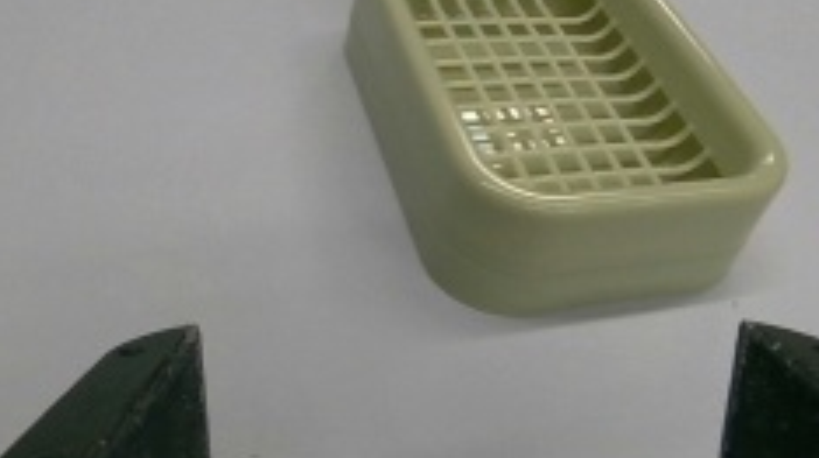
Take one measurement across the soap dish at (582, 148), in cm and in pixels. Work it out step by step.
Actual size ≈ 9.2 cm
Opposite edges: (389, 164), (705, 48)
Apparent size = √((705 - 389)² + (164 - 48)²) = 337 px
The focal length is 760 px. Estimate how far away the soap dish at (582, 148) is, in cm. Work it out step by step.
Distance = focal length · actual size / apparent size = 760 · 9.2 / 337 = 20.7 cm
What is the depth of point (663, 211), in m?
0.167
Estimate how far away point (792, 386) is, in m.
0.086
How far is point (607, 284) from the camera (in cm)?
18.1
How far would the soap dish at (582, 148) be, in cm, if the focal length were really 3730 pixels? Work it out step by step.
Distance = focal length · actual size / apparent size = 3730 · 9.2 / 337 = 101.8 cm
